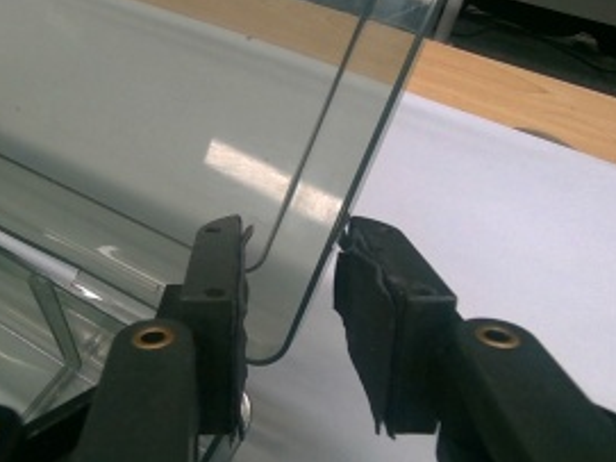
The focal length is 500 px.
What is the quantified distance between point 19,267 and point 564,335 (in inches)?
6.24

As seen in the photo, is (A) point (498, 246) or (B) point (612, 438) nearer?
(B) point (612, 438)

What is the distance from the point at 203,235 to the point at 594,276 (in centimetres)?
15.0

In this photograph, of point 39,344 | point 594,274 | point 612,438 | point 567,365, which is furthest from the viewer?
point 594,274

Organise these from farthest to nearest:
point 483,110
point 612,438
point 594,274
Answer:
point 483,110 > point 594,274 > point 612,438

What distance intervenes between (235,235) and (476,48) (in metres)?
1.776

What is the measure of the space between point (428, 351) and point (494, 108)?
23.5 centimetres

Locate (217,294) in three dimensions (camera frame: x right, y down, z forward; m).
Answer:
(-0.014, 0.010, 0.074)

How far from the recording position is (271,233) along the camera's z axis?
99 mm

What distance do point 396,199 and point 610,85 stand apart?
175.6cm

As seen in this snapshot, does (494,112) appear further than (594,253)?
Yes

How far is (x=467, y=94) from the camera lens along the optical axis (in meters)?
0.285

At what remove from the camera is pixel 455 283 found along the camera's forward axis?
171 millimetres

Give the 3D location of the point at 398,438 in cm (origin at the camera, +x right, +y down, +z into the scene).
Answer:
(2.3, 5.4, 13.3)

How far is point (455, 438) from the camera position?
0.070 m

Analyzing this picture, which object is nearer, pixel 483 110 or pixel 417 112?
pixel 417 112

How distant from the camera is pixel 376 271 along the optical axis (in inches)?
3.30

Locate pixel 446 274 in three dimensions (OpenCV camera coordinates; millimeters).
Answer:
(46, 14, 172)

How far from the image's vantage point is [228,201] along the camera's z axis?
10.2cm

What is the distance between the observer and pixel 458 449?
6.9 cm

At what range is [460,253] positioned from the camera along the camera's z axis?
179mm

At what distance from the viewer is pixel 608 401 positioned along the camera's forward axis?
152 mm

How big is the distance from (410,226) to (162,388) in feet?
0.455
